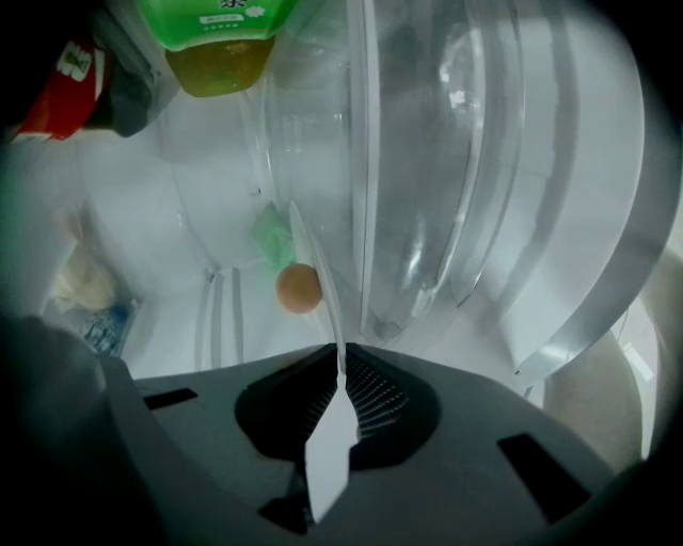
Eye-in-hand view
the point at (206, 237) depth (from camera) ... 25 cm
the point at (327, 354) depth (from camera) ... 9 cm
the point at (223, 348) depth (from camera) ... 16 cm
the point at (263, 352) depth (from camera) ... 16 cm
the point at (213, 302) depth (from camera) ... 22 cm
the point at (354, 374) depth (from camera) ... 9 cm
